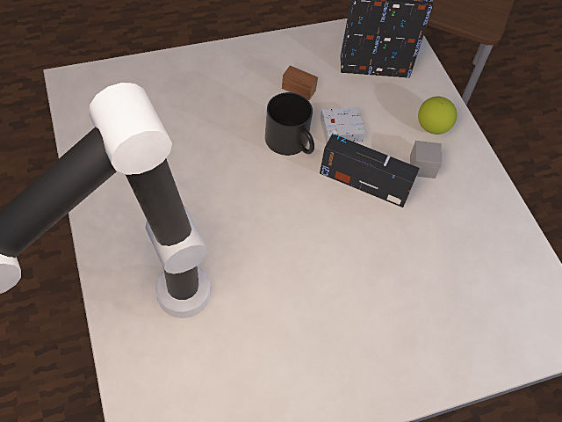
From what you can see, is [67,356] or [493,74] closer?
[67,356]

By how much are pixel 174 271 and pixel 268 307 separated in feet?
0.76

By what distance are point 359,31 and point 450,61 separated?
155.4cm

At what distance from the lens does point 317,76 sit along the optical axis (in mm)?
1418

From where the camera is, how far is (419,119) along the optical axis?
1.39m

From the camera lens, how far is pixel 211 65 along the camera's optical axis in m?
1.48

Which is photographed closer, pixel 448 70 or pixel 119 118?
pixel 119 118

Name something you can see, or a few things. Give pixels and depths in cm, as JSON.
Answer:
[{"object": "mug", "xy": [290, 115], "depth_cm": 138.1}, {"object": "box", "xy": [342, 124], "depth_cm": 137.0}, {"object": "cube", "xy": [426, 158], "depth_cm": 130.6}]

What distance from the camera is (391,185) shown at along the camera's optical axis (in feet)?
4.14

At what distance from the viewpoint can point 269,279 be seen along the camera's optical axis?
1198mm

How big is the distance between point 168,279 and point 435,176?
590 mm

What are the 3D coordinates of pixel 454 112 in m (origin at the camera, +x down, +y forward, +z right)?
(-0.204, 1.363, 0.359)

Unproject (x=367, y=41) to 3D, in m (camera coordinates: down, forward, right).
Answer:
(-0.361, 1.409, 0.185)

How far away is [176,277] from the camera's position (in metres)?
1.05

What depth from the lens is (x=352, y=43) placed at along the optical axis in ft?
4.64

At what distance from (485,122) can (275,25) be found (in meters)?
0.98

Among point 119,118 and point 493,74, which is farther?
point 493,74

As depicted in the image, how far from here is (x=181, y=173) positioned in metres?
1.31
